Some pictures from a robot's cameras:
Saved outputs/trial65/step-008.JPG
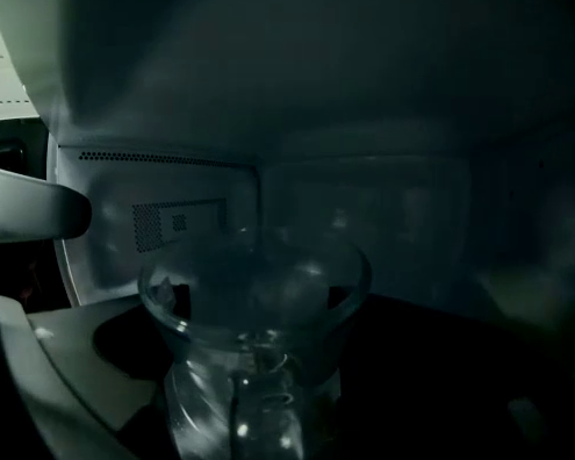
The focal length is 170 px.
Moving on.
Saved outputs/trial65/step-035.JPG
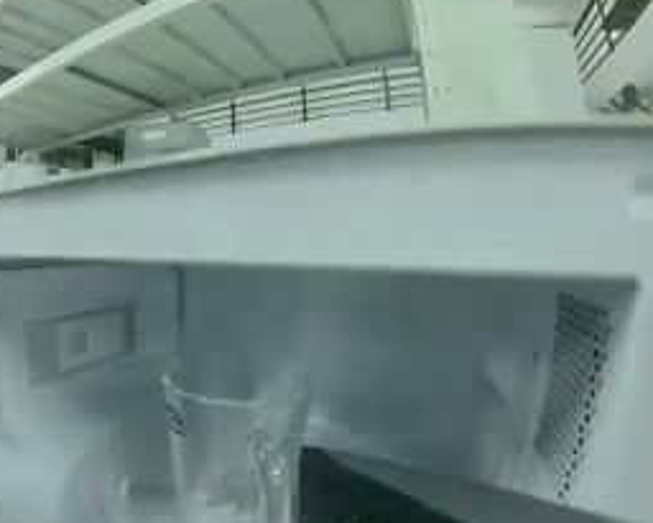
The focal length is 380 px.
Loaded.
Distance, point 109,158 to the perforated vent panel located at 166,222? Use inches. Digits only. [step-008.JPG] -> 3.8
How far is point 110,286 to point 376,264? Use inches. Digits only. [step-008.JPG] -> 12.0
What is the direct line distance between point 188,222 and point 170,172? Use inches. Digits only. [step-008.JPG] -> 2.8
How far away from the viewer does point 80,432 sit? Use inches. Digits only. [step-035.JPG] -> 10.0
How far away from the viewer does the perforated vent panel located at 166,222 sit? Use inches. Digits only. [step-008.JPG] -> 7.0
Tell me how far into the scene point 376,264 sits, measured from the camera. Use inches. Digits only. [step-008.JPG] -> 8.7
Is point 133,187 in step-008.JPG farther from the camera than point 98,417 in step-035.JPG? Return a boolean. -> false
